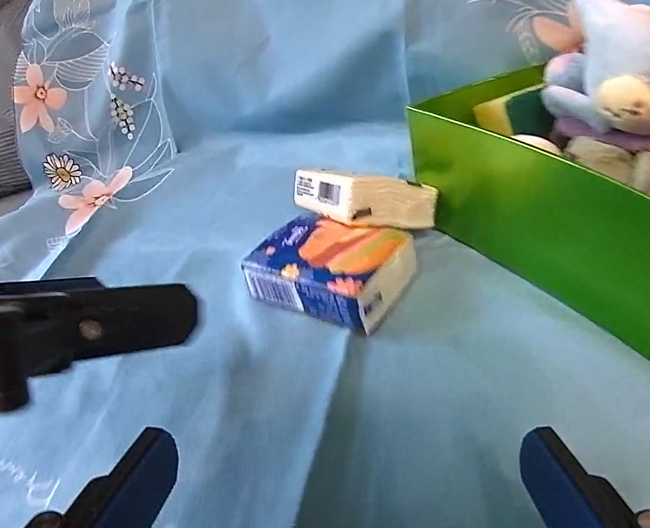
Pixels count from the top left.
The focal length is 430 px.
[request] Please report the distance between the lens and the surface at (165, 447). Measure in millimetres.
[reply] about 98 mm
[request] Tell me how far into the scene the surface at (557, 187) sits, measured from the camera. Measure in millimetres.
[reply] about 153 mm
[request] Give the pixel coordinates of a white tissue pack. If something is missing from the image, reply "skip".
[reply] (367, 197)
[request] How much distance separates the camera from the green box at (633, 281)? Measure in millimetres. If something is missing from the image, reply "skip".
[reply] about 136 mm
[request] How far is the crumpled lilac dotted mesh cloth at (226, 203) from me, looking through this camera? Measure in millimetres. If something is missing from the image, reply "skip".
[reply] skip
